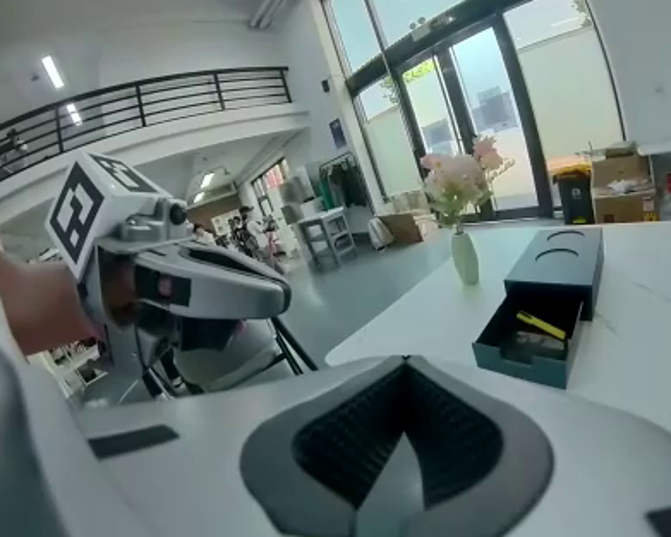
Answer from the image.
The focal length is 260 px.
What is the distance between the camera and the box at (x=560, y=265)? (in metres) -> 0.34
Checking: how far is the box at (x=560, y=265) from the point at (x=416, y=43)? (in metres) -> 3.65
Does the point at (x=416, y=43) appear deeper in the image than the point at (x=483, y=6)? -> Yes.
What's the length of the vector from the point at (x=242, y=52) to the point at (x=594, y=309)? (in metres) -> 5.68
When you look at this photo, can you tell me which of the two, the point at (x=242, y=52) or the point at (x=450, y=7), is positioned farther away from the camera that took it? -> point at (x=242, y=52)
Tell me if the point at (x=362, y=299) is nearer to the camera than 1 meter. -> No.
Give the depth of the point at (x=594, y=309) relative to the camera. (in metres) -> 0.29
